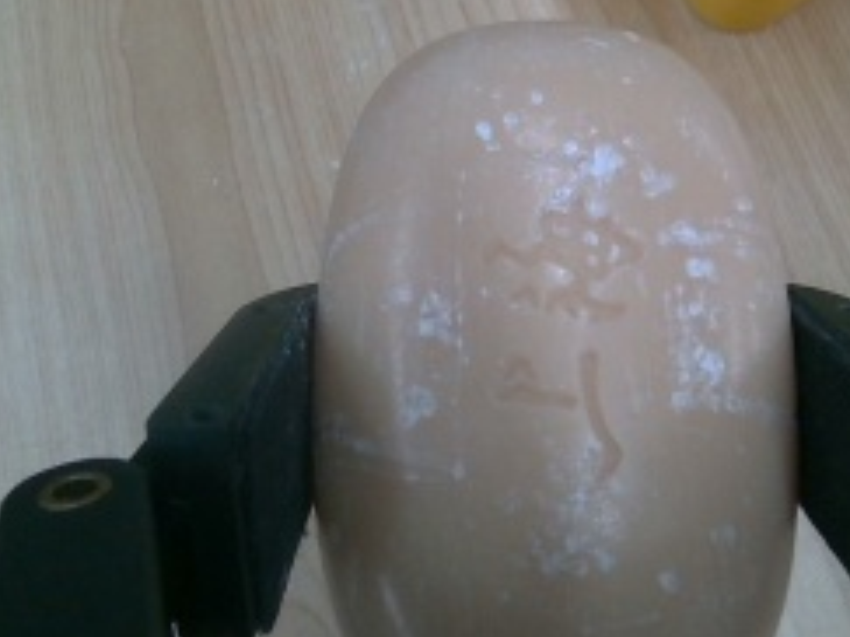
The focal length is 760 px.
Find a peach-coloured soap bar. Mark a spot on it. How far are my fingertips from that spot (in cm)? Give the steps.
Where the fingertips would meet: at (548, 344), depth ≈ 11.2 cm
Peach-coloured soap bar: at (554, 351), depth ≈ 7.1 cm
Ahead = object depth - fingertip depth = 7.1 - 11.2 = -4.1 cm
Right of the fingertips ≈ -0.3 cm
Down from the fingertips ≈ -0.2 cm
Distance = sqrt(ahead^2 + right^2 + down^2) = sqrt((-4.1)^2 + (-0.3)^2 + (-0.2)^2) = 4.1 cm
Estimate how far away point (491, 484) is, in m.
0.069
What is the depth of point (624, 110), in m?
0.078
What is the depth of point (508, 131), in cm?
7.6
